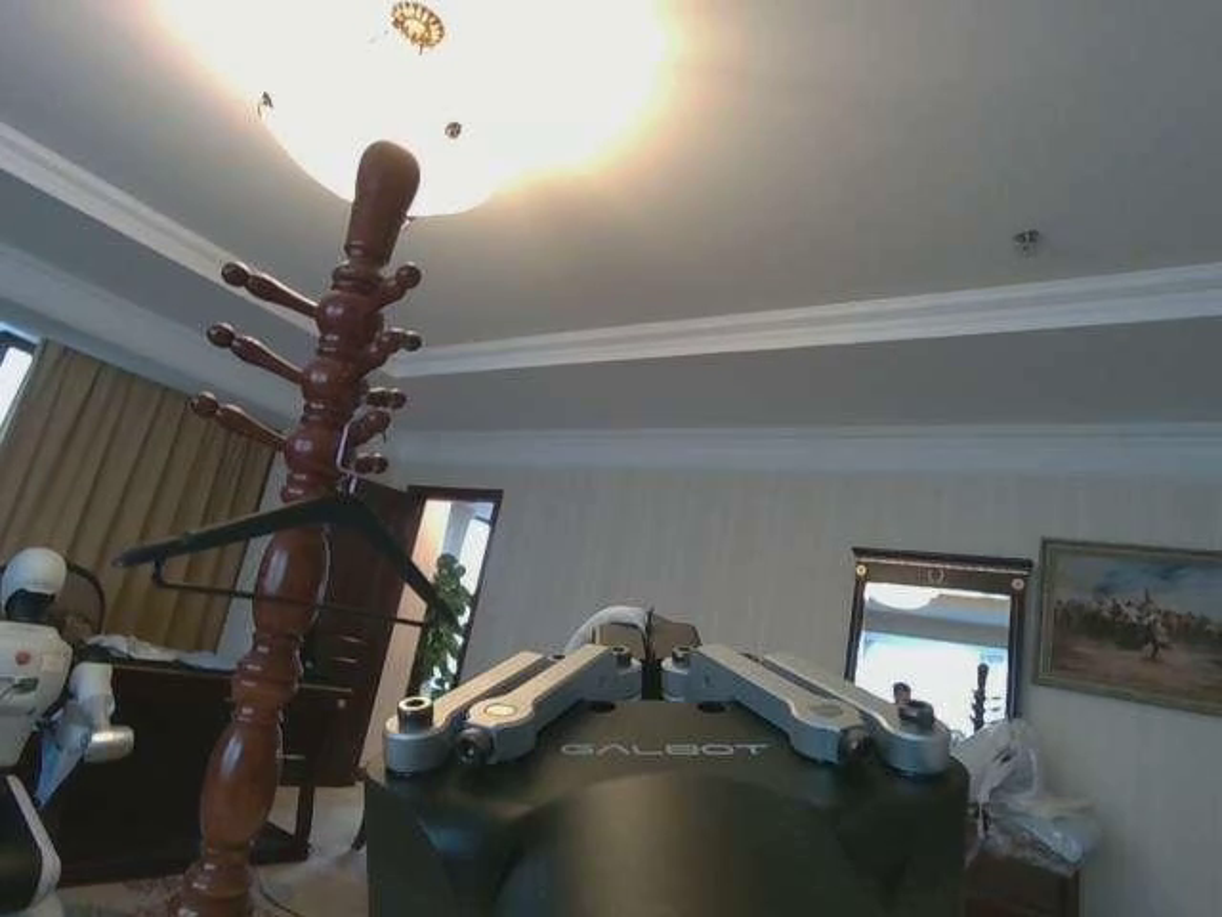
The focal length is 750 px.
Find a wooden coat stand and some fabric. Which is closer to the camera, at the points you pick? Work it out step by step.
Wooden coat stand: pixel (358, 342), depth ≈ 97.4 cm
Fabric: pixel (111, 467), depth ≈ 428.6 cm
Comparison: 97.4 < 428.6
Answer: wooden coat stand
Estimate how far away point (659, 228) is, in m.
2.57
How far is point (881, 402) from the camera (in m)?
3.30
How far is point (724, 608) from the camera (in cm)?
381.0
